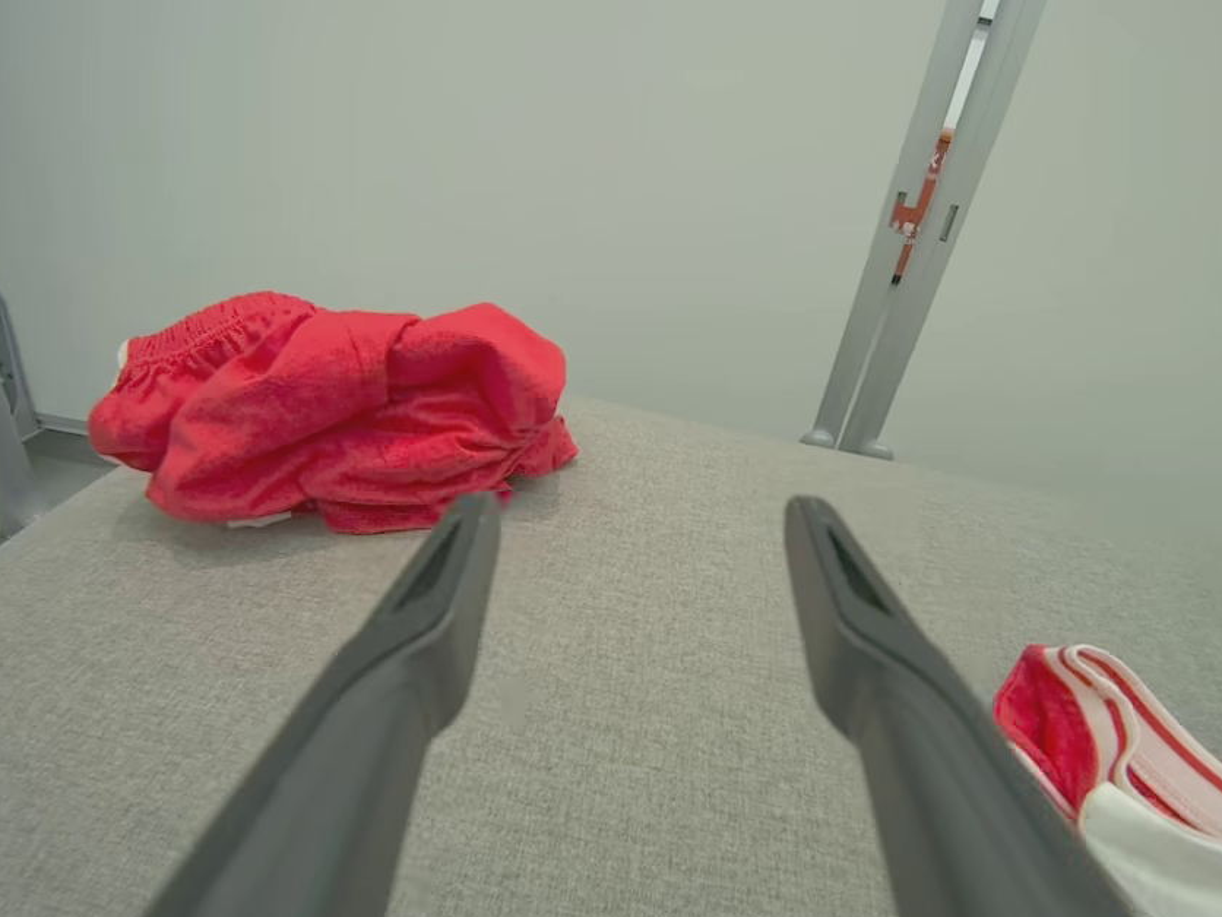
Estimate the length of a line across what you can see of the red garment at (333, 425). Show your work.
Physical size ≈ 9.5 cm
Edges: (328, 524), (340, 311)
Size in pixels = √((340 - 328)² + (524 - 311)²) = 213 px
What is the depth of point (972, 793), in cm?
6.2
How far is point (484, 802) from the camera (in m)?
0.223
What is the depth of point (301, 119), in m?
0.706
